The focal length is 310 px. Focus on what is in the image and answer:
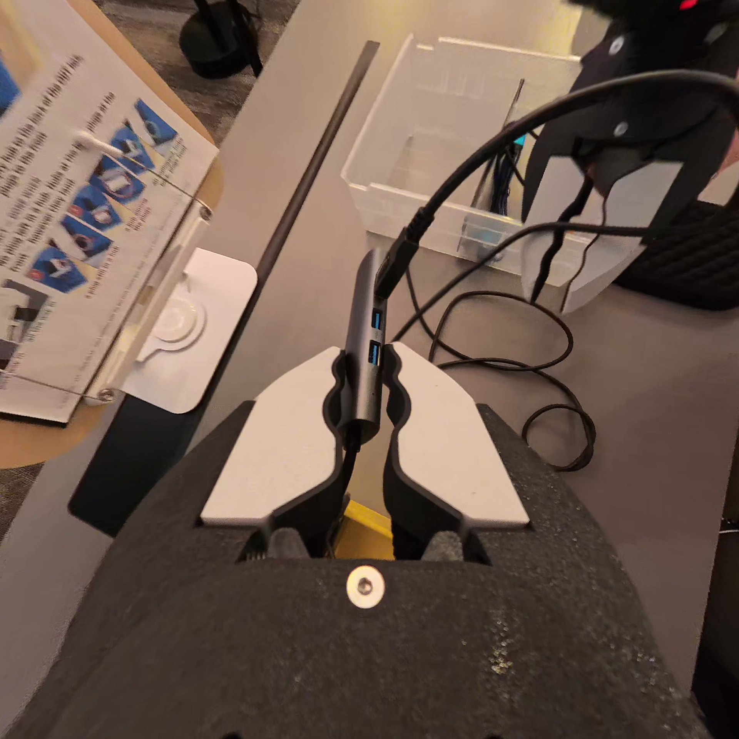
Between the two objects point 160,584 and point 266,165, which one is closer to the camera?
point 160,584

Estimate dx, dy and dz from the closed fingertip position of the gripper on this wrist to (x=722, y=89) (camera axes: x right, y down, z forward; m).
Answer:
(0.166, -0.123, 0.001)

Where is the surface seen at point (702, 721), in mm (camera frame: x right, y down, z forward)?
(399, 422, 372)

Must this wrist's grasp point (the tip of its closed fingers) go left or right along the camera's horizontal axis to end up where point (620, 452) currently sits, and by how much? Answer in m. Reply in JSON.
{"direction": "right", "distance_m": 0.275}

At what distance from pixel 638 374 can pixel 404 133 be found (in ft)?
1.44

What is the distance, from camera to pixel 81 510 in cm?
39.4

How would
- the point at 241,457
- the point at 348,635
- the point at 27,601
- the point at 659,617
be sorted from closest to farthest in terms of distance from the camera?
the point at 348,635, the point at 241,457, the point at 659,617, the point at 27,601

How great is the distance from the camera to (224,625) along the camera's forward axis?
45mm

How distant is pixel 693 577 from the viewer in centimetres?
30.6

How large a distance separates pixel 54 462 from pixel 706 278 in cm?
83.3

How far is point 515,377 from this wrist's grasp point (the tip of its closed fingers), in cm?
28.6

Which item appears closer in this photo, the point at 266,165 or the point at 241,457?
the point at 241,457

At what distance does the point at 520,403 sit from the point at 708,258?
268 millimetres

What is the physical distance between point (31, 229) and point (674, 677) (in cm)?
66.2

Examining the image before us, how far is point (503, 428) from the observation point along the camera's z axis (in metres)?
0.09

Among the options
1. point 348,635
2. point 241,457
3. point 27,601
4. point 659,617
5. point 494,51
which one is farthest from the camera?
point 27,601

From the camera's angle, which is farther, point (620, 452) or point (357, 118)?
point (357, 118)

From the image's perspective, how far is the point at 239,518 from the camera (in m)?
0.06

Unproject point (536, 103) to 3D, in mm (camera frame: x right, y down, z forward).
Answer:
(205, -327, 382)

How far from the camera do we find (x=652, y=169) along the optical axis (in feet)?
0.56

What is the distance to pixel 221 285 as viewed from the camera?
44.0cm

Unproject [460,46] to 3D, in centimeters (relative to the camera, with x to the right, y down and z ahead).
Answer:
(10.6, -37.6, 36.1)

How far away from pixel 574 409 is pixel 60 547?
25.04 inches

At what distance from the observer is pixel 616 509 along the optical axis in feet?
1.07

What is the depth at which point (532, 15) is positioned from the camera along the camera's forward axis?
48.4 cm

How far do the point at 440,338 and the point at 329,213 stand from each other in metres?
0.25

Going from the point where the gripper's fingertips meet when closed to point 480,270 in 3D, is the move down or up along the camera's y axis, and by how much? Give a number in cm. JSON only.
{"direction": "up", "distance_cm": 12.1}
